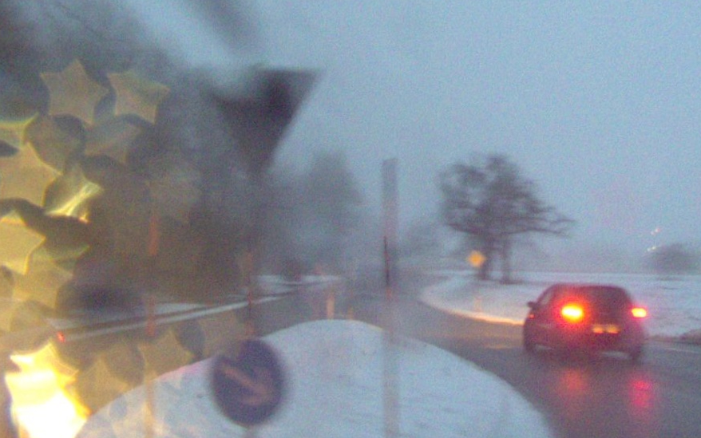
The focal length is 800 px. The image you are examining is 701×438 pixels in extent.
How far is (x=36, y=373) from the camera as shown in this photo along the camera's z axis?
10515 mm

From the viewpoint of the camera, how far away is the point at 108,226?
37.4 m

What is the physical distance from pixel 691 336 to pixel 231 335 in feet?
60.9

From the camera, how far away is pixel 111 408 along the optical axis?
34.6ft

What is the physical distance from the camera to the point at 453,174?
51.0 m

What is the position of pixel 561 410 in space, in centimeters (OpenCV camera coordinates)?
(259, 227, 951)

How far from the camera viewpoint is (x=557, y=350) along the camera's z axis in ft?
48.6

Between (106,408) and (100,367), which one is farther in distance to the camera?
(100,367)

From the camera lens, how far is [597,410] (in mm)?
9448

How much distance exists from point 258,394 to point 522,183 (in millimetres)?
43362

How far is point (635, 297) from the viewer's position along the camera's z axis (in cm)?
1374

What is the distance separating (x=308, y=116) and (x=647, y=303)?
406 inches

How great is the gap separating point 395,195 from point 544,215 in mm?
54696

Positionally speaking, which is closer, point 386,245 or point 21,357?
point 386,245

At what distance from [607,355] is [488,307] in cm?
2863

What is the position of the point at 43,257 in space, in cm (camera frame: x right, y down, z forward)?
(-1189, 147, 3137)

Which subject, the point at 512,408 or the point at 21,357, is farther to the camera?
the point at 21,357

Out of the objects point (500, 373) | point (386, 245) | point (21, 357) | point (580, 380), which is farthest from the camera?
point (500, 373)

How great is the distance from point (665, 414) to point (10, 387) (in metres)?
7.88

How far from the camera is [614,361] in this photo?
44.7ft

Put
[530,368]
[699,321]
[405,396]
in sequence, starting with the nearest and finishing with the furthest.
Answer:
[405,396], [530,368], [699,321]

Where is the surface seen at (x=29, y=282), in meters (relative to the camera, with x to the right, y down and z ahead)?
(-12.66, 2.46, 31.96)

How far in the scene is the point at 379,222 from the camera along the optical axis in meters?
6.27
